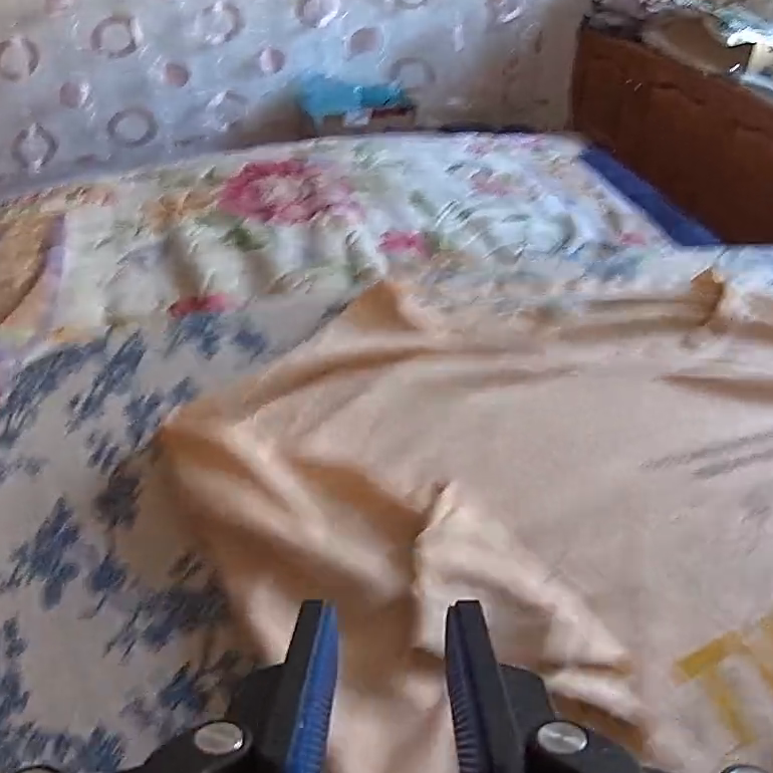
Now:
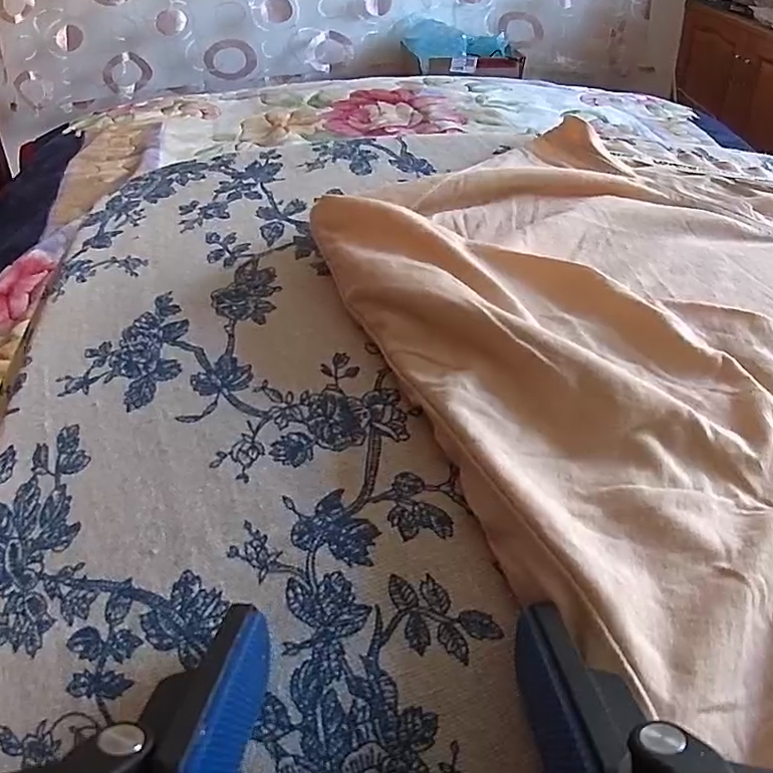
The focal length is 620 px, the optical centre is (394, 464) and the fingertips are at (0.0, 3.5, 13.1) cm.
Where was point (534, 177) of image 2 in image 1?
[342, 357]
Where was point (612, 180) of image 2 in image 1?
[414, 343]
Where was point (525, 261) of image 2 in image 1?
[319, 464]
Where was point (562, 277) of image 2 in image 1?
[344, 477]
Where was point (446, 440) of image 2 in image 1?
[251, 630]
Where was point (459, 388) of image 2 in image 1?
[259, 593]
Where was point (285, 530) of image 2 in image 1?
[155, 694]
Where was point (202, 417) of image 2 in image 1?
[96, 611]
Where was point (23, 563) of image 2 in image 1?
out of view
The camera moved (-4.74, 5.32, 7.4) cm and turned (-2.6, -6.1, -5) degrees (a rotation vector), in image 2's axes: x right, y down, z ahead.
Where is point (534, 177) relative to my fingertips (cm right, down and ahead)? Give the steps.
Match in image 1: (342, 357)
Lens distortion: too large to triangulate
Depth by eye ≈ 24.1 cm
Right of the camera ≈ 6.0 cm
Down from the camera ≈ -12.3 cm
Offset = (right, down, depth) − fingertips = (6.0, -12.3, 24.1) − (0.0, 3.5, 13.1) = (6.0, -15.8, 11.0) cm
Would the fingertips close on that exact spot? no
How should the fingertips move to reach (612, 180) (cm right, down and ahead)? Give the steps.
Match in image 1: (414, 343)
Lens distortion: too large to triangulate
Depth by eye ≈ 24.7 cm
Right of the camera ≈ 9.9 cm
Down from the camera ≈ -12.9 cm
Offset = (right, down, depth) − fingertips = (9.9, -12.9, 24.7) − (0.0, 3.5, 13.1) = (9.9, -16.4, 11.6) cm
Would the fingertips close on that exact spot? no
